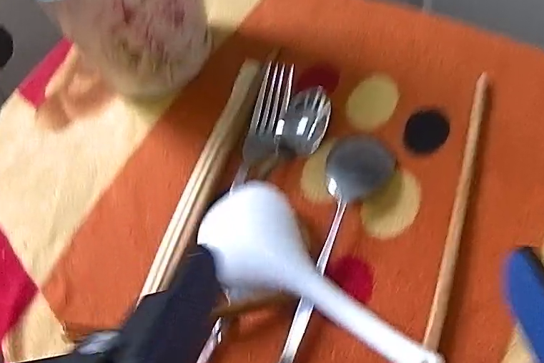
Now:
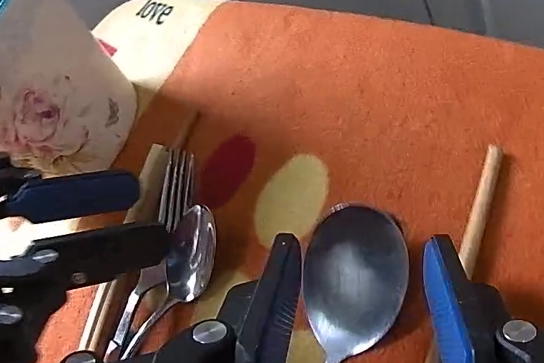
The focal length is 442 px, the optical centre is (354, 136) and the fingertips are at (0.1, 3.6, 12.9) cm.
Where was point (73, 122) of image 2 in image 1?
[186, 34]
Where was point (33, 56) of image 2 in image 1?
out of view
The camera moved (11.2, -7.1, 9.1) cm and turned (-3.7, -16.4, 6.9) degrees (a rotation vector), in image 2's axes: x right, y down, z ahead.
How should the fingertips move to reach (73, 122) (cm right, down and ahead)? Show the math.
Match in image 1: (186, 34)
Lens distortion: too large to triangulate
Depth by eye ≈ 20.4 cm
Right of the camera ≈ -15.2 cm
Down from the camera ≈ -0.8 cm
From the fingertips = (right, down, depth) - fingertips = (-15.2, -0.8, 20.4) - (0.1, 3.6, 12.9) = (-15.3, -4.4, 7.5) cm
Between the fingers? no
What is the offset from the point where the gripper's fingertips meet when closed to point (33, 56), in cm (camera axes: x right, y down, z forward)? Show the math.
Match in image 1: out of view, so can't triangulate
Depth by eye ≈ 17.3 cm
Right of the camera ≈ -15.8 cm
Down from the camera ≈ -4.0 cm
From the fingertips = (right, down, depth) - fingertips = (-15.8, -4.0, 17.3) - (0.1, 3.6, 12.9) = (-15.9, -7.6, 4.4) cm
Between the fingers? no
